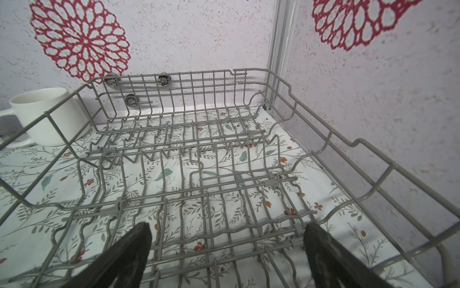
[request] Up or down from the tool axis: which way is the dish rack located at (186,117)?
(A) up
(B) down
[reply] (B) down
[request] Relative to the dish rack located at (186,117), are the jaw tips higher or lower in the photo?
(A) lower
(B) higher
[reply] (A) lower
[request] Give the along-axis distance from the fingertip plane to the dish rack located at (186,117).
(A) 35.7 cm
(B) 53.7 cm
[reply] (A) 35.7 cm
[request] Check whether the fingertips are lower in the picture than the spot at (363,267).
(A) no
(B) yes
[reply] (A) no
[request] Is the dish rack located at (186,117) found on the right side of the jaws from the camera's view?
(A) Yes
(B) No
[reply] (B) No
